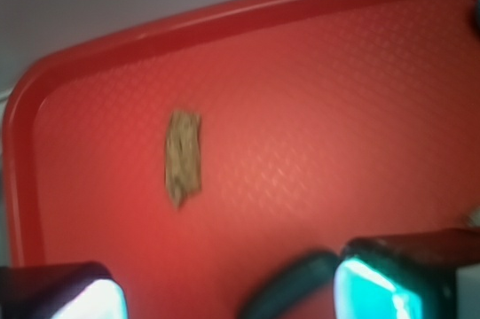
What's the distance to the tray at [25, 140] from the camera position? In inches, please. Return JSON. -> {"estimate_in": 8.3}
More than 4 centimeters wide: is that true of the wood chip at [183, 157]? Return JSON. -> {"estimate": false}
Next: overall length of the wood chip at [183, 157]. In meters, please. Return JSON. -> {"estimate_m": 0.063}
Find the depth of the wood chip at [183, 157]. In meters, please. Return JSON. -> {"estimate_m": 0.192}
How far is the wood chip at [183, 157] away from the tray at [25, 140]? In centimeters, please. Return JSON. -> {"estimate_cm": 12.5}
